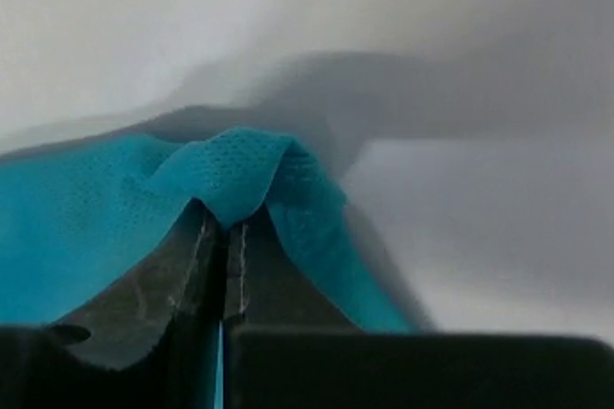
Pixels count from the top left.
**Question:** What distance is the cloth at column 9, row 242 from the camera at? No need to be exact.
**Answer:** 203 millimetres

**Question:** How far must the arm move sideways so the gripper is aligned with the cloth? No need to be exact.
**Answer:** left: 66 millimetres

